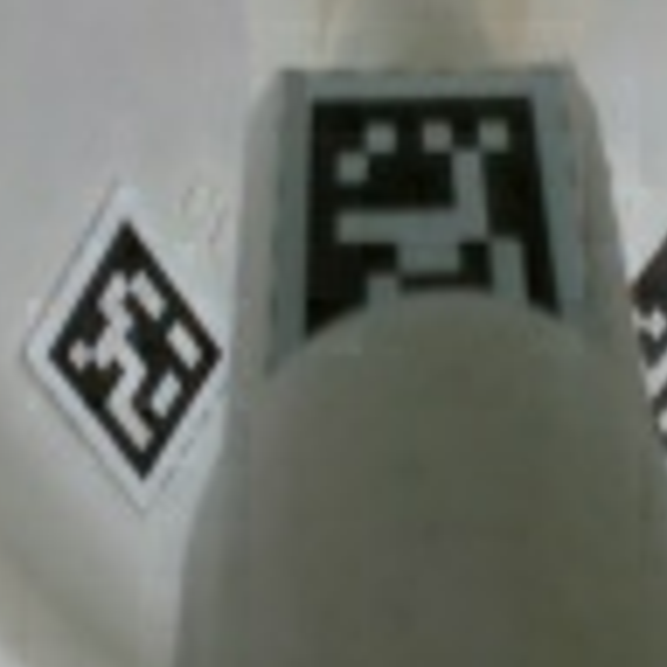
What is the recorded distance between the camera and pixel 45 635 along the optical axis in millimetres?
182

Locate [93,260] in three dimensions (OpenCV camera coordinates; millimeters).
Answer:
(-37, -6, 171)

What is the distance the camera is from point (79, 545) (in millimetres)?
185

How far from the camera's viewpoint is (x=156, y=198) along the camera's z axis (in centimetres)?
16.8

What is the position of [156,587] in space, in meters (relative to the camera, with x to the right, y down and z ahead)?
(-0.030, 0.025, 0.189)

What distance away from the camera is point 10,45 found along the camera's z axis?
16.1cm

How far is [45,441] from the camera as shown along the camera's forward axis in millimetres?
181

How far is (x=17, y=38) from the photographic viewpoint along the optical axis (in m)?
0.161

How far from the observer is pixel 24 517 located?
18.2 cm

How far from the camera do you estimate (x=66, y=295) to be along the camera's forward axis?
17.3 cm

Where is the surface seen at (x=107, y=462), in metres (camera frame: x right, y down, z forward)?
(-0.037, 0.012, 0.183)

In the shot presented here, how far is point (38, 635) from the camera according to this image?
0.181m
